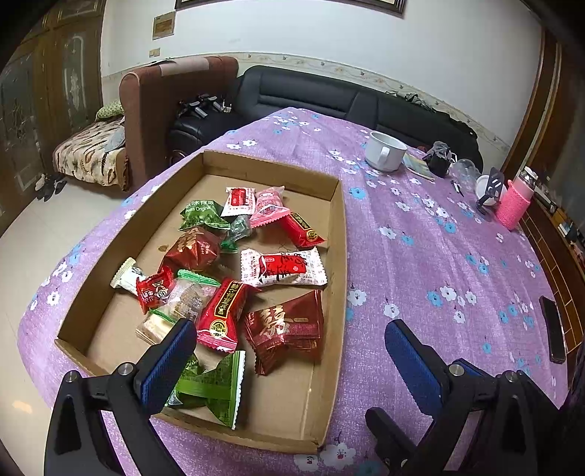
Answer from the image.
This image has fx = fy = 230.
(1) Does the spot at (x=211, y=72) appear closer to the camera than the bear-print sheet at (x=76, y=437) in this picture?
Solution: This image doesn't seem to have a bear-print sheet in it.
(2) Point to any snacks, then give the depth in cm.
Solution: (x=230, y=300), 15.7 cm
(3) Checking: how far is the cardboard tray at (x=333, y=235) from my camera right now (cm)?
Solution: approximately 25.2 cm
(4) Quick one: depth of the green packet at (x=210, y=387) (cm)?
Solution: approximately 10.9 cm
